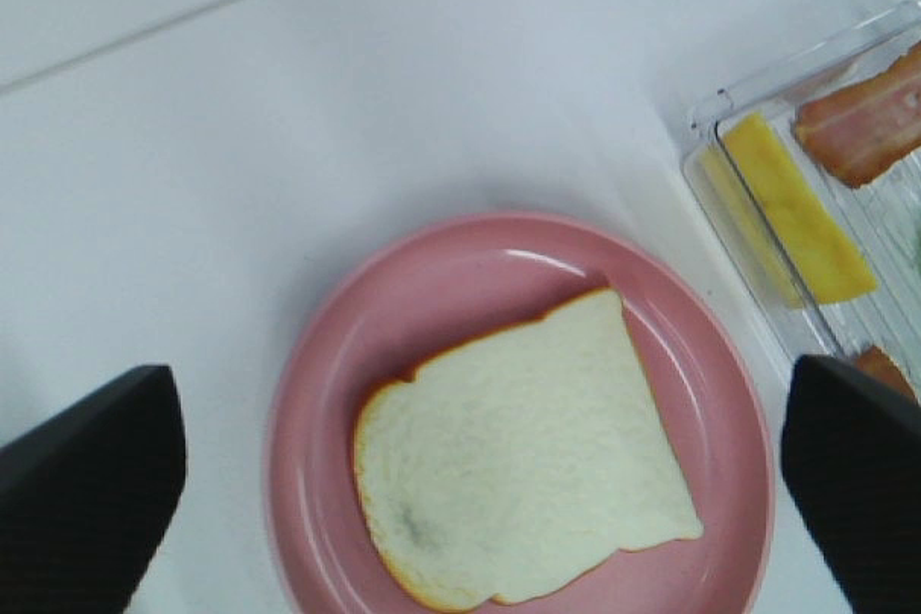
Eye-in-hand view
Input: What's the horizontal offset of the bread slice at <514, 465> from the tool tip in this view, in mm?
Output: The left/right displacement of the bread slice at <514, 465> relative to the tool tip is 15 mm to the right.
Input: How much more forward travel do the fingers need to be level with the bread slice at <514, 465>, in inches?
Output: The along-axis distance from the fingertips to the bread slice at <514, 465> works out to 5.9 in.
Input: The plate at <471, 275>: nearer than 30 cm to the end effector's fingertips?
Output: yes
